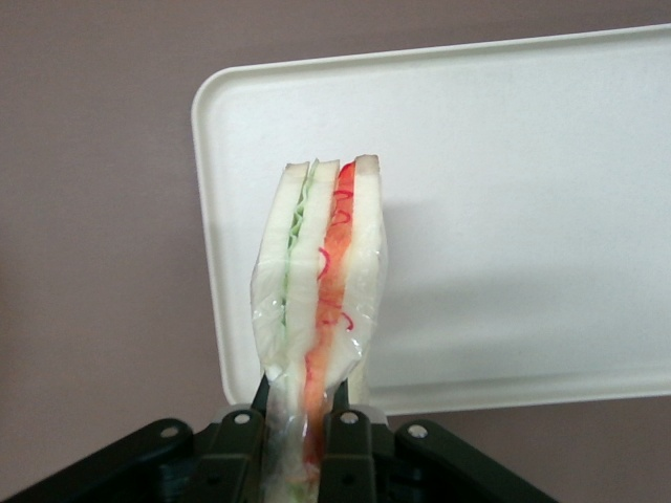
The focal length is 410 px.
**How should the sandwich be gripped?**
Grip it gently, using just enough force to hold it without squashing the soft bread or tearing the clear wrapper.

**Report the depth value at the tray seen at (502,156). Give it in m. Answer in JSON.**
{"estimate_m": 0.297}

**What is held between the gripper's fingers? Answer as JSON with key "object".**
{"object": "wrapped sandwich"}

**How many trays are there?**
There is one tray.

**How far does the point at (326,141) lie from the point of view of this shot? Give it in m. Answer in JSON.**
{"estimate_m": 0.299}

